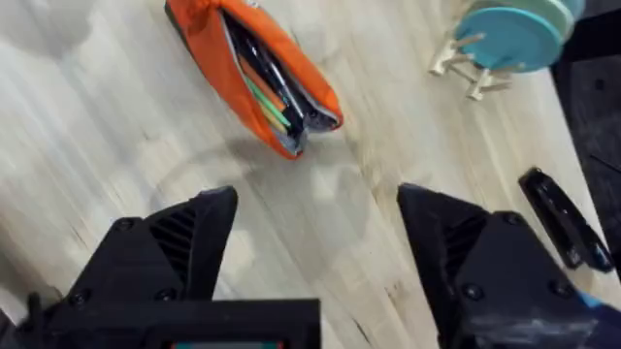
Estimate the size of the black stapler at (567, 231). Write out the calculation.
Physical size ≈ 17.1 cm
Endpoints: (525, 173), (595, 269)
Size in the image = √((595 - 525)² + (269 - 173)²) = 119 px
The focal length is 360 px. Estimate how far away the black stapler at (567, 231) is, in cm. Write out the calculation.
Distance = focal length × physical size / size in the image = 360 × 17.1 / 119 = 51.7 cm
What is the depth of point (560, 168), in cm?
53.8
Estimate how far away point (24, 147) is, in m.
0.390
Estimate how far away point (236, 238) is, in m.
0.452
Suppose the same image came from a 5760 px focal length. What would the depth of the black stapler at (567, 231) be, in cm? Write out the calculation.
Distance = focal length × physical size / size in the image = 5760 × 17.1 / 119 = 827.7 cm
